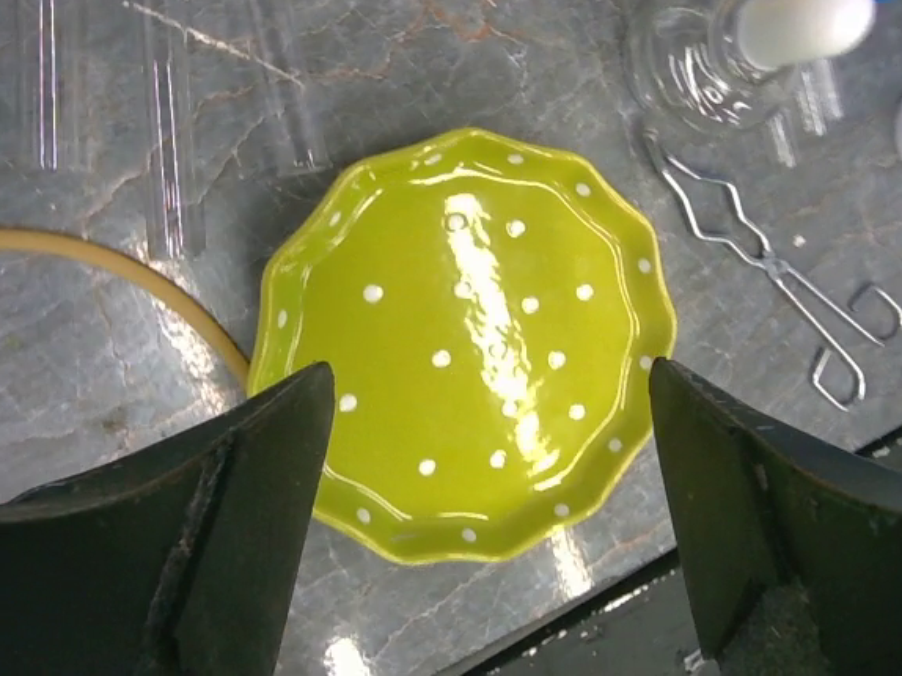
<question>Sideways, where's the dotted yellow-green plate seen at [473, 282] compared to the fingertips? Use a full sentence.</question>
<answer>The side-to-side move that centers the gripper on the dotted yellow-green plate seen at [473, 282] is 9 mm to the left.</answer>
<question>Need the left-right offset of the yellowish hose seen at [2, 239] wrt the fingertips. Use a full sentence.</question>
<answer>With respect to the gripper tips, the lateral displacement of the yellowish hose seen at [2, 239] is 177 mm to the left.</answer>
<question>So how far away from us is the yellowish hose seen at [2, 239] in this picture? Use a full sentence.</question>
<answer>The camera depth at the yellowish hose seen at [2, 239] is 220 mm.</answer>
<question>Depth estimate for the dotted yellow-green plate seen at [473, 282], please. Use a full sentence.</question>
<answer>The camera's distance to the dotted yellow-green plate seen at [473, 282] comes out to 278 mm.</answer>
